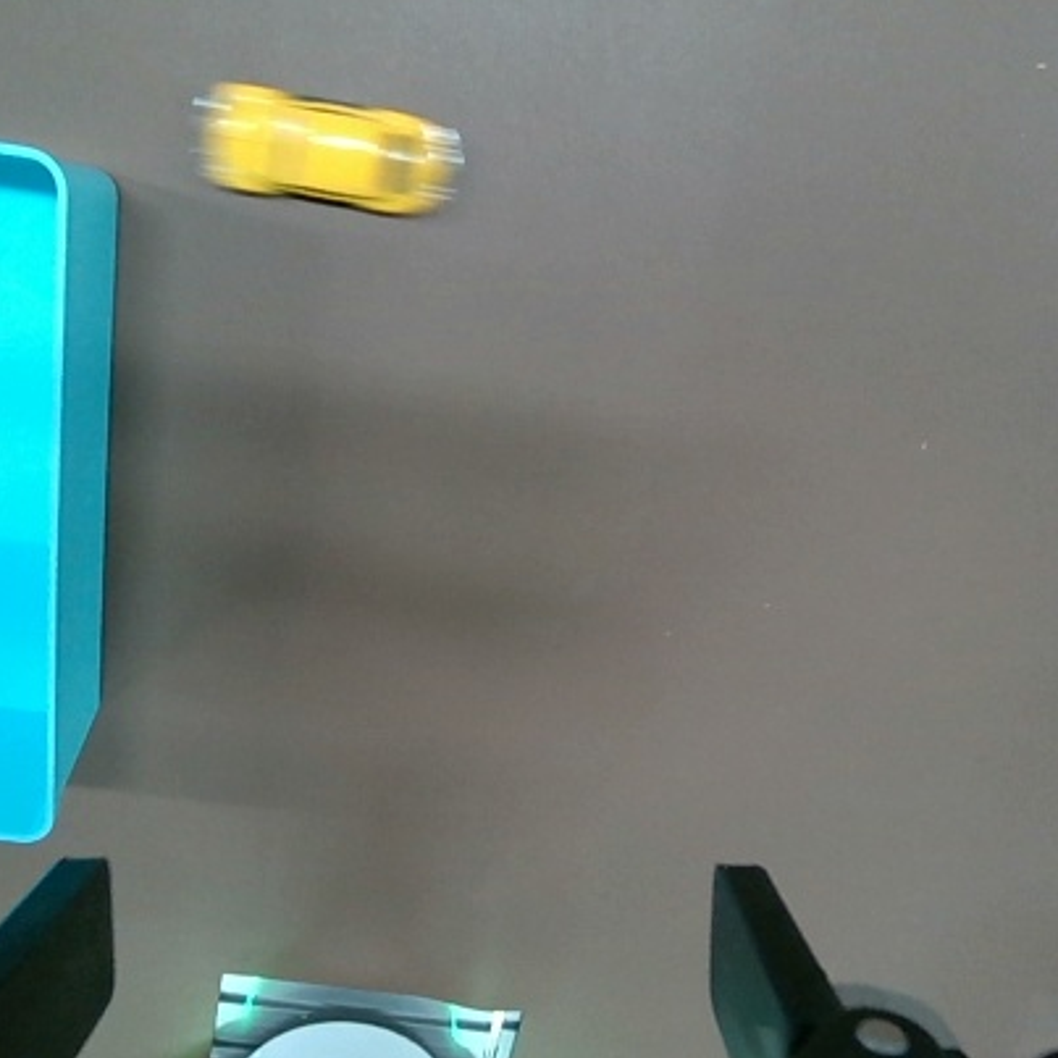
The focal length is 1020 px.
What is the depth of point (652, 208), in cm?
50.5
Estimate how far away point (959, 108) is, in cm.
49.7
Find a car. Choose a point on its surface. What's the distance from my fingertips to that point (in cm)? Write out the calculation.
Where the fingertips would meet: pixel (417, 887), depth ≈ 16.4 cm
Car: pixel (329, 148), depth ≈ 48.6 cm
Ahead = object depth - fingertip depth = 48.6 - 16.4 = 32.2 cm
Right of the fingertips ≈ -6.2 cm
Down from the fingertips ≈ -23.2 cm
Straight-line distance = √(ahead² + right² + down²) = √(32.2² + (-6.2)² + (-23.2)²) = 40.2 cm
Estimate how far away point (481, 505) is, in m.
0.55
